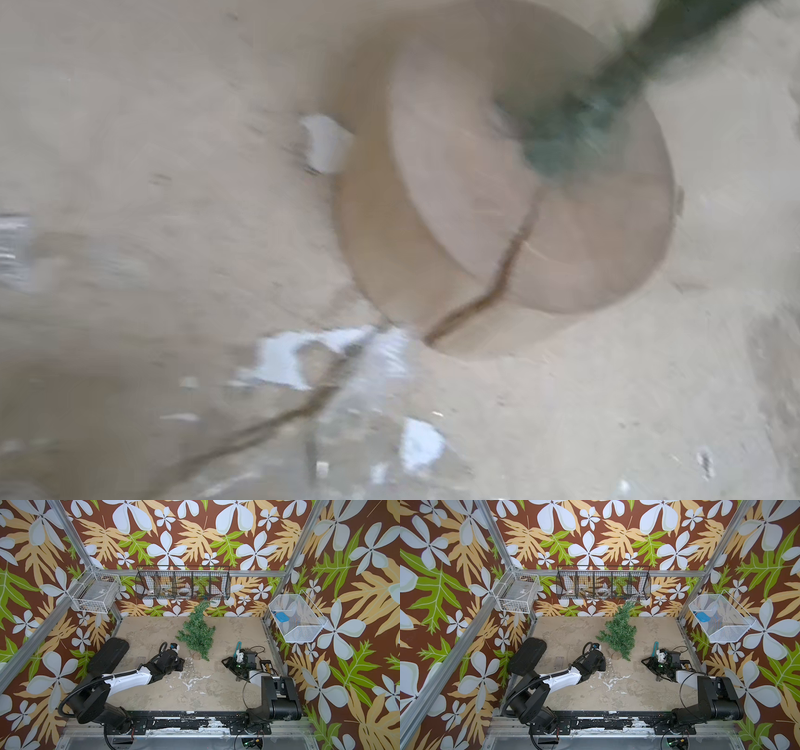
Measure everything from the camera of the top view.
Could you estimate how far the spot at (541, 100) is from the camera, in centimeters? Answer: 18.2 centimeters
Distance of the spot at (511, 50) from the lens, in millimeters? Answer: 186 millimeters
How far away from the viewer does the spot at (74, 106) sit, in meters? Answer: 0.188 meters
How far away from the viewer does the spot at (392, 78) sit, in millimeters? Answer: 168 millimeters
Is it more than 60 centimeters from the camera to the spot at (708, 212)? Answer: no
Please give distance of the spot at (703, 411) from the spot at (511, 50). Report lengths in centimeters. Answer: 14.4 centimeters
